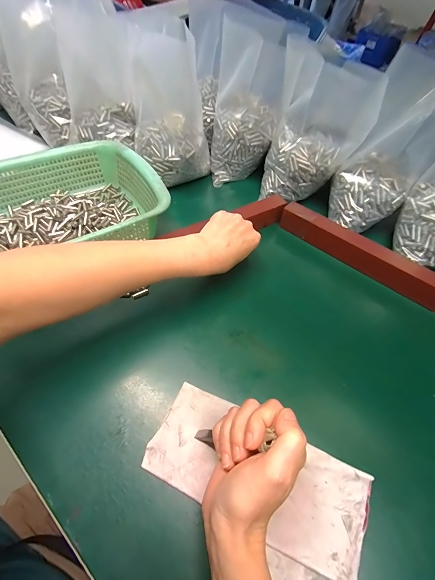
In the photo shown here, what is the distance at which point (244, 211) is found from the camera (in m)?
0.44

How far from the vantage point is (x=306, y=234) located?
441 mm

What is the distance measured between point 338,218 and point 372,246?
6.8 cm

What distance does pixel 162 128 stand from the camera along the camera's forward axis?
48.1 centimetres

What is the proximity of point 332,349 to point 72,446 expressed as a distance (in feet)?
1.82

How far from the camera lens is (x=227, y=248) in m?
0.33

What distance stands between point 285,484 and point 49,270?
23.0 cm

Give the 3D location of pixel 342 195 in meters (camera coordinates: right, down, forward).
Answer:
(0.191, -0.144, 0.431)

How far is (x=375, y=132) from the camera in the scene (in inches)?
15.22

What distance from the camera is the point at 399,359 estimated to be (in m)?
0.54

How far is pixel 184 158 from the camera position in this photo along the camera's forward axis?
460 mm

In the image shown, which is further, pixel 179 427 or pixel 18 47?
pixel 18 47

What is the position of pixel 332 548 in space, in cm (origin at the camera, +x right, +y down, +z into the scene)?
(9.3, 21.0, 22.9)

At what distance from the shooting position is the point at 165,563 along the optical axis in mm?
224

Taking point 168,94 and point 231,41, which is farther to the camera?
point 168,94

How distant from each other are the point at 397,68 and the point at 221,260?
0.32 metres

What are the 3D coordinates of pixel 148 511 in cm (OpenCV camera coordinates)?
(-5.9, 18.9, 24.1)

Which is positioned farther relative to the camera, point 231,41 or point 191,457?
point 231,41

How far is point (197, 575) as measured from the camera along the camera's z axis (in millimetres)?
221

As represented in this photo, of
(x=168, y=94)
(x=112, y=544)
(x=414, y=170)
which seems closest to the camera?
(x=112, y=544)

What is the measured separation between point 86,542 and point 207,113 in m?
0.62

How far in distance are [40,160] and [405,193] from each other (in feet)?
1.78

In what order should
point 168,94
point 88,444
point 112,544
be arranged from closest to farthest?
point 112,544 → point 88,444 → point 168,94
